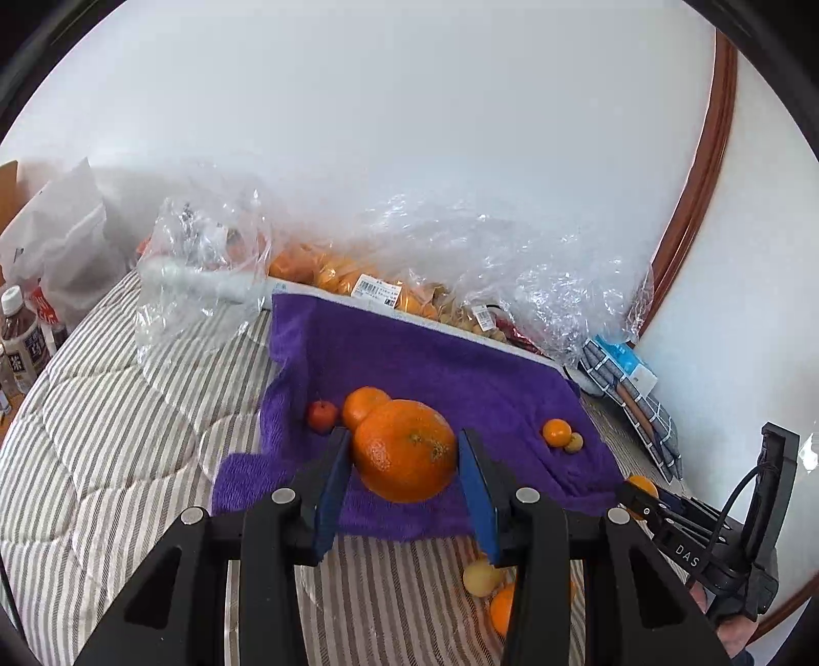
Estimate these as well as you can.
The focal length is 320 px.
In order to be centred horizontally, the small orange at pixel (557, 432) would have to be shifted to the left.
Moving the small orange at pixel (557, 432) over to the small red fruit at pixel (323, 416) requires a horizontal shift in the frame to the left.
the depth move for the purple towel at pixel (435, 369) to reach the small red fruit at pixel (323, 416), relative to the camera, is closer
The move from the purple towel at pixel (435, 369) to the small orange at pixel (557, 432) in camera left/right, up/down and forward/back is 127 mm right, 65 mm down and 39 mm back.
